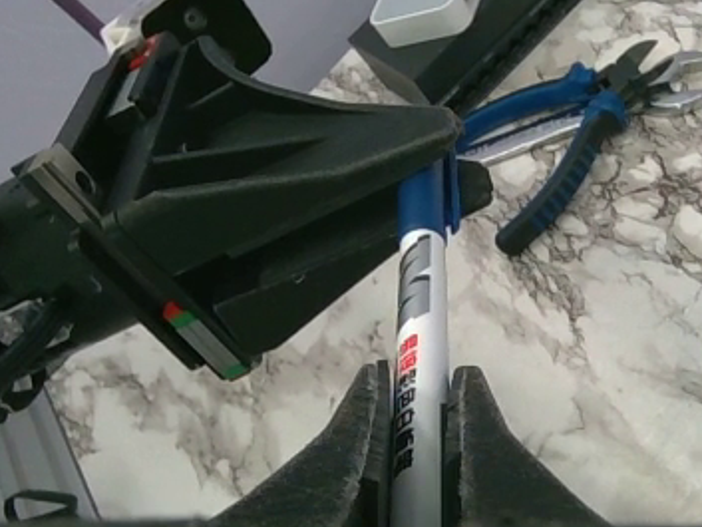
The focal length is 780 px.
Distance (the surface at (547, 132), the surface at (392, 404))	38.2 centimetres
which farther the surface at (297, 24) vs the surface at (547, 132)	The surface at (297, 24)
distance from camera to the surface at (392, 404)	12.9 centimetres
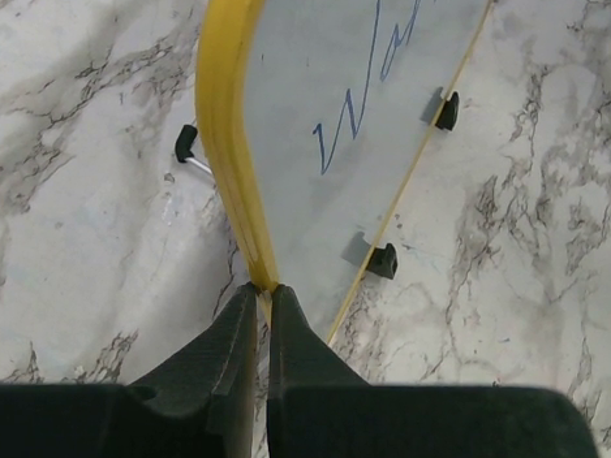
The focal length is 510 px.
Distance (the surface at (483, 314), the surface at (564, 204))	13.6 centimetres
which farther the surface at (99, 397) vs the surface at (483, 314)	The surface at (483, 314)
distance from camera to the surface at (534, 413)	3.3 centimetres
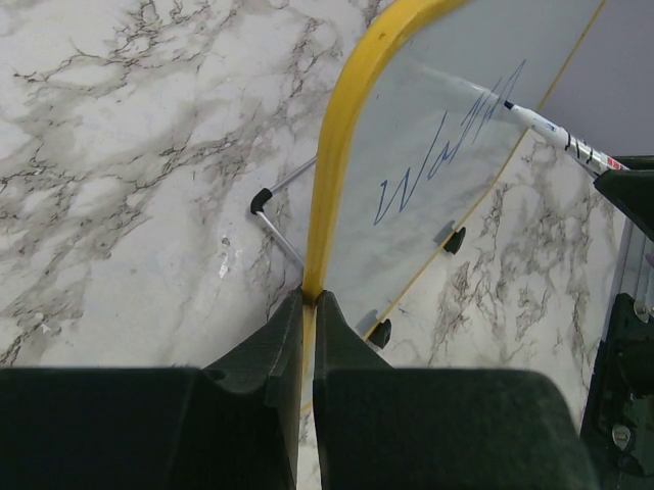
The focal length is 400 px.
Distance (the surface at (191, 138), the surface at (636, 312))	58.6 centimetres
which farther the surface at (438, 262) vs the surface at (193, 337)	The surface at (438, 262)
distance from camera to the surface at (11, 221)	27.8 centimetres
